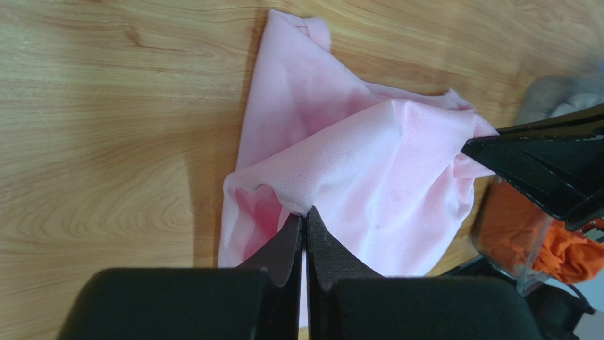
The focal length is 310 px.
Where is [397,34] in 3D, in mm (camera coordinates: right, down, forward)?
(70, -106, 234)

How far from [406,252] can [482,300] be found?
0.890 feet

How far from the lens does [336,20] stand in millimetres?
198

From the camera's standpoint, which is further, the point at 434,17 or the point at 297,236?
the point at 434,17

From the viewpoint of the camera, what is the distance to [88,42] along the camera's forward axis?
12.9 cm

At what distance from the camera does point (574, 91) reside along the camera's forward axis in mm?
475

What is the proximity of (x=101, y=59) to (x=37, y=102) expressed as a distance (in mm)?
31

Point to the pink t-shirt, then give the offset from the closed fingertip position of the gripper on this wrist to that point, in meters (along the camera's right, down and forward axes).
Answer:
[383, 163], offset (0.054, -0.025, 0.061)

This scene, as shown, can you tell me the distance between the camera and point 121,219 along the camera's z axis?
0.530 feet

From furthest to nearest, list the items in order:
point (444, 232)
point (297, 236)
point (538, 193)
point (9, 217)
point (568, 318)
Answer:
point (568, 318) → point (444, 232) → point (538, 193) → point (9, 217) → point (297, 236)

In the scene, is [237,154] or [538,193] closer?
[237,154]

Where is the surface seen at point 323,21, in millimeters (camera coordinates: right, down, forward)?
(11, -95, 191)

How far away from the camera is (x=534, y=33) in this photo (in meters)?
0.37

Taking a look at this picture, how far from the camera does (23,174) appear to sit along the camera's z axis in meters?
0.13

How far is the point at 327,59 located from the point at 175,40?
87 millimetres

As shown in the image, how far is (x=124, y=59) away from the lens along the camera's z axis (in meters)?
0.14

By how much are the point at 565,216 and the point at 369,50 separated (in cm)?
17.5

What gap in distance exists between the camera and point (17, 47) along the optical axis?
11.8cm
